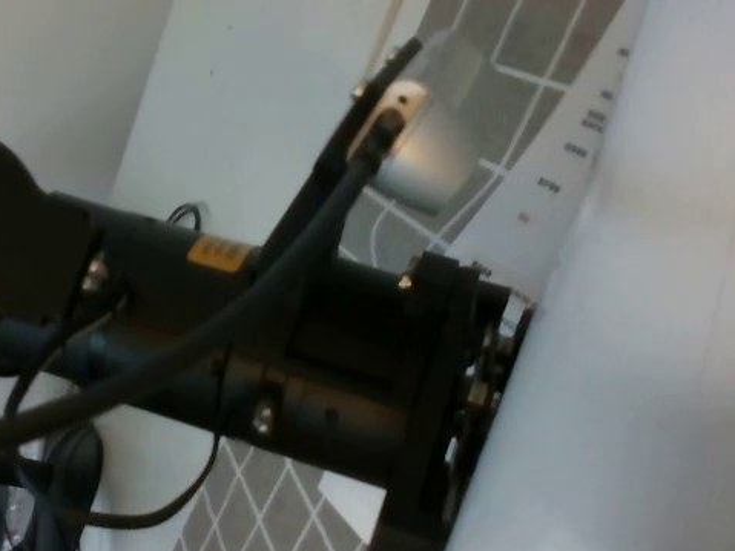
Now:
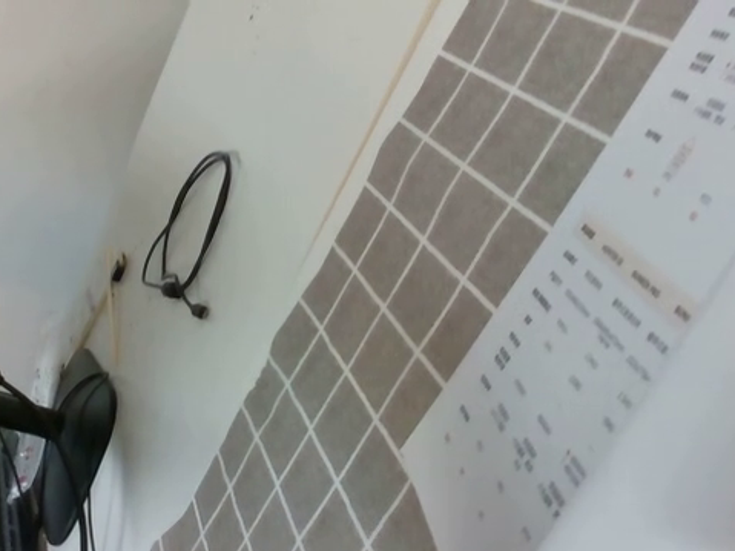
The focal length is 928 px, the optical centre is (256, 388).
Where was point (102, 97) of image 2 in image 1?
[76, 155]
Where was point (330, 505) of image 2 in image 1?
[308, 536]
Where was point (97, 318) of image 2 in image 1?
hidden
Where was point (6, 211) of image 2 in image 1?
out of view
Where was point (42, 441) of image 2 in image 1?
[32, 494]
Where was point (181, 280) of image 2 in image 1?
hidden
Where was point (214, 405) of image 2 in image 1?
[195, 448]
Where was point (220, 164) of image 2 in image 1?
[190, 216]
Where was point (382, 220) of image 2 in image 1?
hidden
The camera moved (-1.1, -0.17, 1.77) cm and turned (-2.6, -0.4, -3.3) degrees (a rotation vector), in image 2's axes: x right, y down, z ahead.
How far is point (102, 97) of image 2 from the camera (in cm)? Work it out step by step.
In image 1: (76, 155)
Lens distortion: small
With the camera's turn undone = (76, 155) rotated by (2.6, 0.4, 3.3) degrees = (96, 100)
Disparity in x = 96 − 102 = -6 px, too small to triangulate
Depth by eye ≈ 115.2 cm
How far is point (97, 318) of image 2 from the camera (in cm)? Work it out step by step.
In image 1: hidden, so can't triangulate
Depth by eye ≈ 105.9 cm
